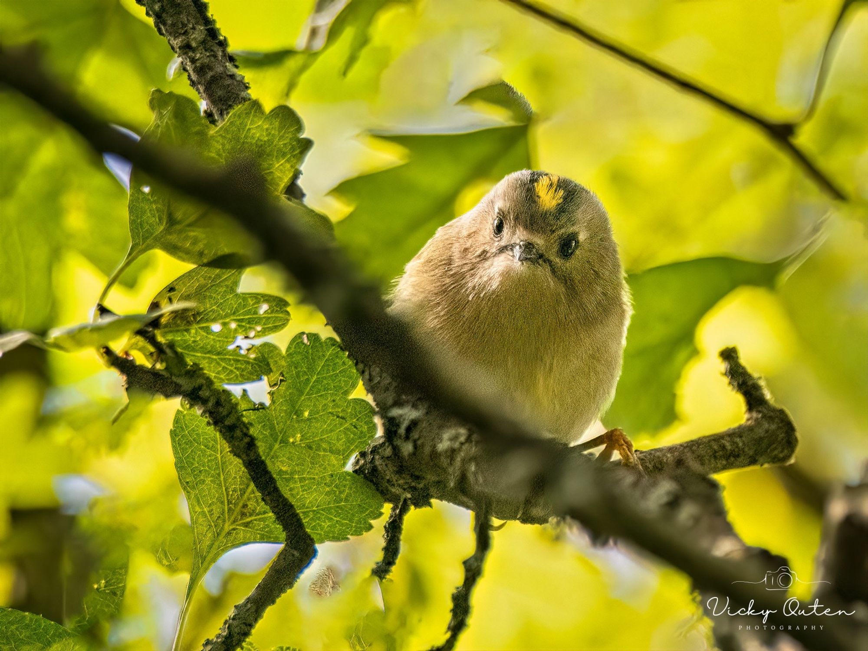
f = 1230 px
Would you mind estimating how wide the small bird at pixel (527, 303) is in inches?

approximately 1.6 inches

